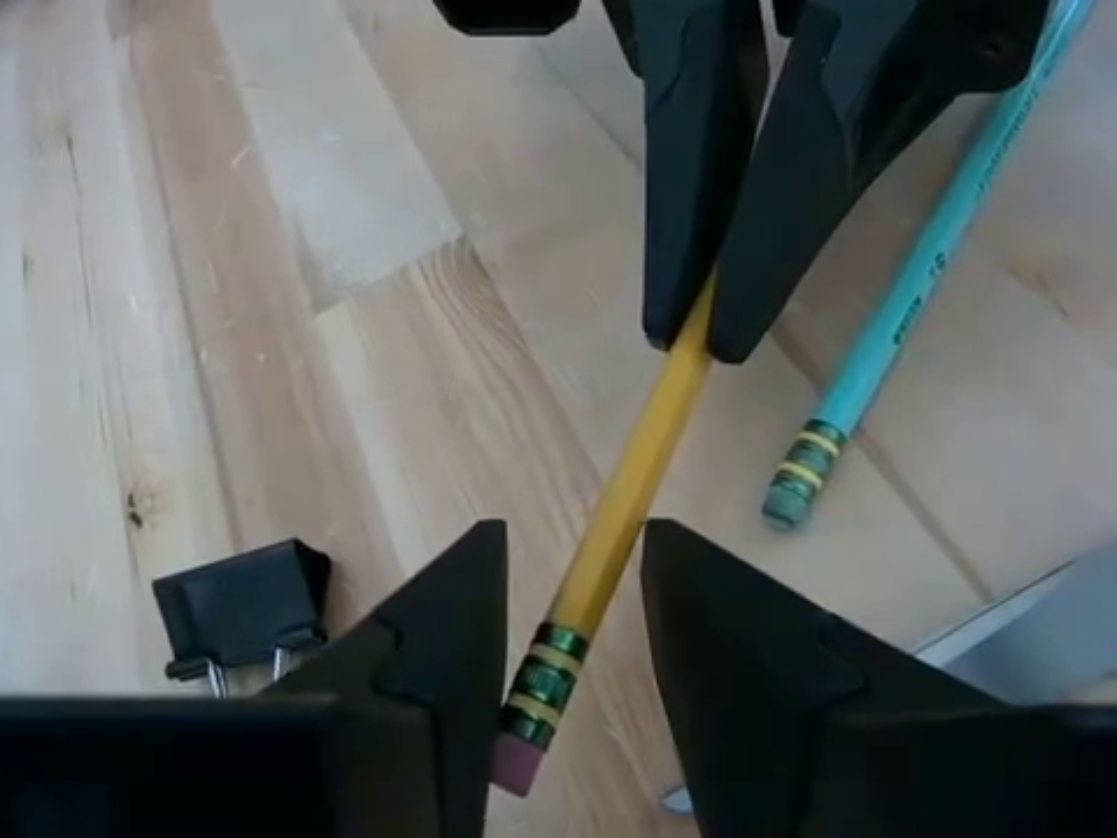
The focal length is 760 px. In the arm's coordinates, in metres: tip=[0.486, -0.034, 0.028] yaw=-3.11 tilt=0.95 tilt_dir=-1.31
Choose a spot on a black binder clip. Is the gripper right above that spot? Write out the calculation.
Black binder clip: at (247, 611)
Spot straight below the gripper: (581, 558)
Offset right in the image ≈ -0.072 m
Offset up in the image ≈ 0.006 m (measured in the arm's xy plane; from this camera angle, the point appears below the landing spot)
Image right, in the arm's axes = (cos(yaw), sin(yaw)) = (cos(-3.11), sin(-3.11)) = (-1.000, -0.032)
Image up, in the arm's axes = (-sin(yaw), cos(yaw)) = (0.032, -1.000)
Move = offset right * image right + offset up * image up = -0.072 * (-1.000, -0.032) + 0.006 * (0.032, -1.000) = (0.072, -0.004) m
Goal = tip + move = (0.486, -0.034) + (0.072, -0.004) = (0.558, -0.038) m
Length of the move = sqrt(0.072^2 + (-0.004)^2) = 0.072 m
Lined up (within 0.02 m)? 0.072 >= 0.02, so no
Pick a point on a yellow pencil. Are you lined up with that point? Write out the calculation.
Yellow pencil: at (624, 503)
Spot straight below the gripper: (581, 558)
Offset right in the image ≈ 0.008 m
Offset up in the image ≈ 0.005 m
Image right, in the arm's axes = (cos(yaw), sin(yaw)) = (cos(-3.11), sin(-3.11)) = (-1.000, -0.032)
Image up, in the arm's axes = (-sin(yaw), cos(yaw)) = (0.032, -1.000)
Move = offset right * image right + offset up * image up = 0.008 * (-1.000, -0.032) + 0.005 * (0.032, -1.000) = (-0.008, -0.005) m
Goal = tip + move = (0.486, -0.034) + (-0.008, -0.005) = (0.478, -0.039) m
Length of the move = sqrt((-0.008)^2 + (-0.005)^2) = 0.009 m
Lined up (within 0.02 m)? 0.009 < 0.02, so yes
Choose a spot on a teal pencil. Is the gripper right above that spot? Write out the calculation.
Teal pencil: at (927, 257)
Spot straight below the gripper: (581, 558)
Offset right in the image ≈ 0.067 m
Offset up in the image ≈ 0.063 m
Image right, in the arm's axes = (cos(yaw), sin(yaw)) = (cos(-3.11), sin(-3.11)) = (-1.000, -0.032)
Image up, in the arm's axes = (-sin(yaw), cos(yaw)) = (0.032, -1.000)
Move = offset right * image right + offset up * image up = 0.067 * (-1.000, -0.032) + 0.063 * (0.032, -1.000) = (-0.065, -0.065) m
Goal = tip + move = (0.486, -0.034) + (-0.065, -0.065) = (0.421, -0.099) m
Length of the move = sqrt((-0.065)^2 + (-0.065)^2) = 0.092 m
Lined up (within 0.02 m)? 0.092 >= 0.02, so no
